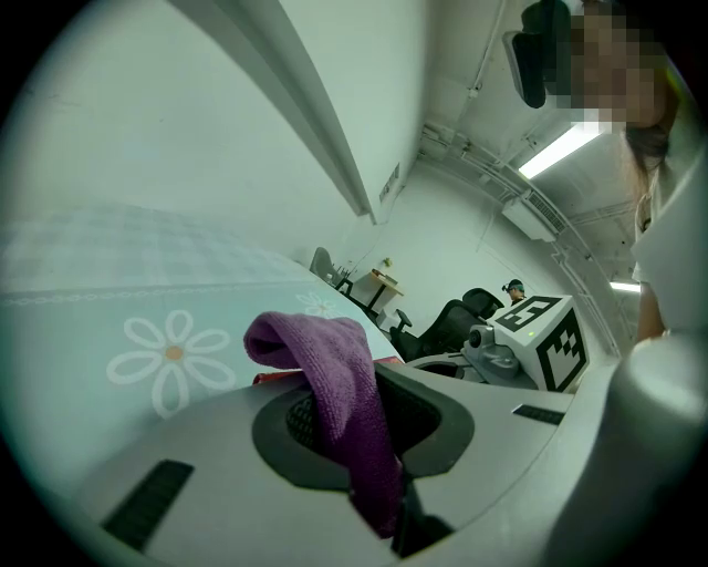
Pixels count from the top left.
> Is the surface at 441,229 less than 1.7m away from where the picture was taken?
No
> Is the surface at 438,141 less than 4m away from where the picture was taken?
Yes
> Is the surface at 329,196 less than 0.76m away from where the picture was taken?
No
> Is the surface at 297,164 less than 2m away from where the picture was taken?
Yes
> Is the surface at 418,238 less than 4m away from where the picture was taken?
Yes
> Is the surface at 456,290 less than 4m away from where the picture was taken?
Yes
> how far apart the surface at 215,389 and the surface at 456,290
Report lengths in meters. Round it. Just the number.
3.1
